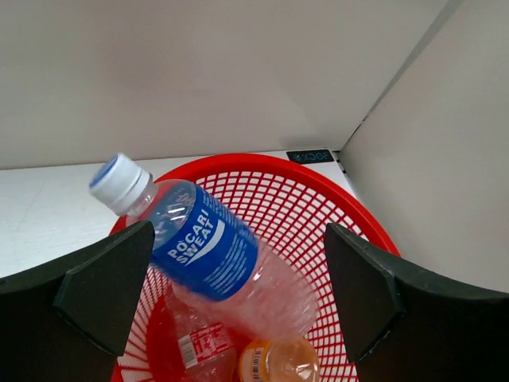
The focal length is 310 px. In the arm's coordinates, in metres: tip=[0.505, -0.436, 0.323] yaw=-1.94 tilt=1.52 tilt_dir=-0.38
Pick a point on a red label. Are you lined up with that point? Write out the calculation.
Red label: pixel (202, 342)
Where the gripper would land if lowered vertically: (162, 342)
Error right in the image ≈ 0.045 m
Error up in the image ≈ 0.000 m
Image right, in the arm's axes = (cos(yaw), sin(yaw)) = (cos(-1.94), sin(-1.94)) = (-0.361, -0.933)
Image up, in the arm's axes = (-sin(yaw), cos(yaw)) = (0.933, -0.361)
Move = error right · image right + error up · image up = 0.045 · (-0.361, -0.933) + 0.000 · (0.933, -0.361) = (-0.016, -0.042) m
Goal = tip + move = (0.505, -0.436) + (-0.016, -0.042) = (0.489, -0.478) m
Distance to move = √((-0.016)² + (-0.042)²) = 0.045 m
Lined up (within 0.02 m)? 0.045 ≥ 0.02, so no
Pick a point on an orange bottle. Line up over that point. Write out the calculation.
Orange bottle: pixel (278, 361)
Where the gripper would land if lowered vertically: (162, 342)
Error right in the image ≈ 0.104 m
Error up in the image ≈ -0.027 m
Image right, in the arm's axes = (cos(yaw), sin(yaw)) = (cos(-1.94), sin(-1.94)) = (-0.361, -0.933)
Image up, in the arm's axes = (-sin(yaw), cos(yaw)) = (0.933, -0.361)
Move = error right · image right + error up · image up = 0.104 · (-0.361, -0.933) + (-0.027) · (0.933, -0.361) = (-0.063, -0.087) m
Goal = tip + move = (0.505, -0.436) + (-0.063, -0.087) = (0.442, -0.523) m
Distance to move = √((-0.063)² + (-0.087)²) = 0.107 m
Lined up before the move (within 0.02 m)? 0.107 ≥ 0.02, so no
